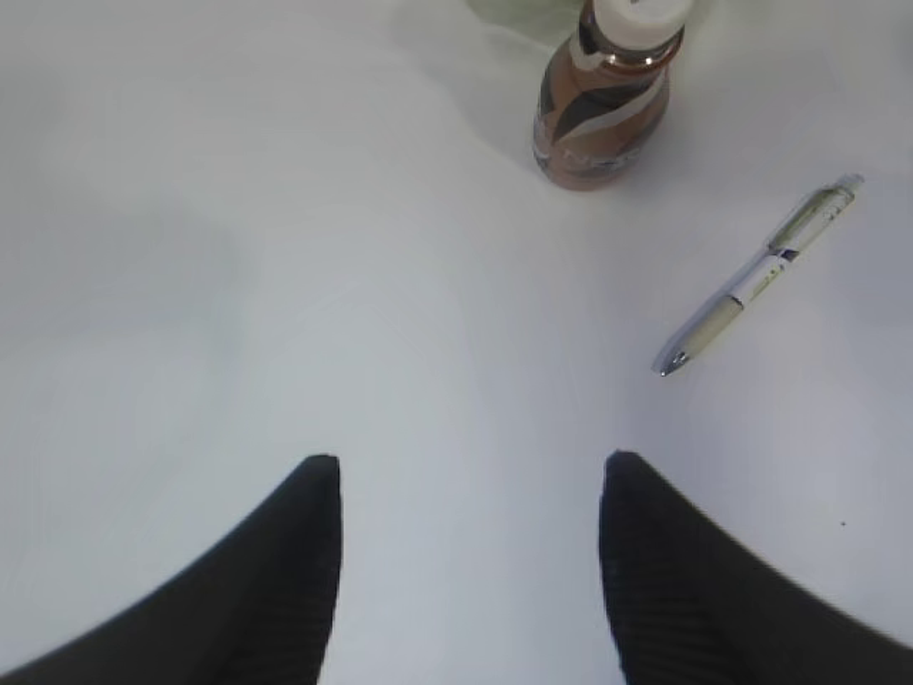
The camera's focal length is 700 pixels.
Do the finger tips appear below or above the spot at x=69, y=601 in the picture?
Above.
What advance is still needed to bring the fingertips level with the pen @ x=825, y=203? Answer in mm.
270 millimeters.
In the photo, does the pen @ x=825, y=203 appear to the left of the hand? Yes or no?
No.
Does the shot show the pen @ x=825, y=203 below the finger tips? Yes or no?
No.
